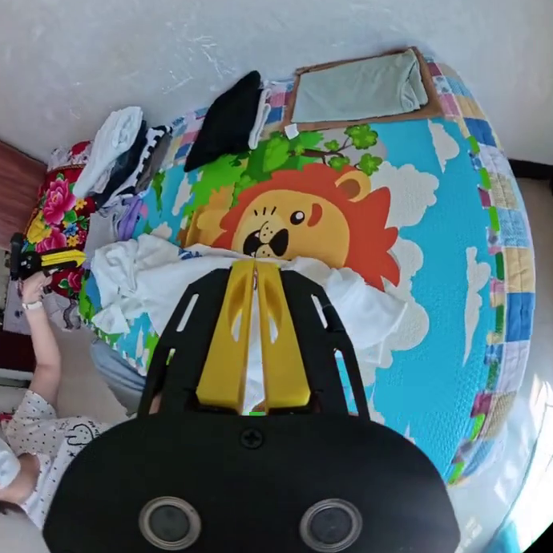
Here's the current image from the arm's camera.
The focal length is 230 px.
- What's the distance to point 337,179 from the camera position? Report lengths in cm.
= 44.9
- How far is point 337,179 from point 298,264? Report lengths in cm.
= 21.4
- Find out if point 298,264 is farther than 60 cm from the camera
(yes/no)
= No
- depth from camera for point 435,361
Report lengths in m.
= 0.302
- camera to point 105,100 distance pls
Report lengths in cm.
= 62.9
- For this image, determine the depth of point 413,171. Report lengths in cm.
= 37.8
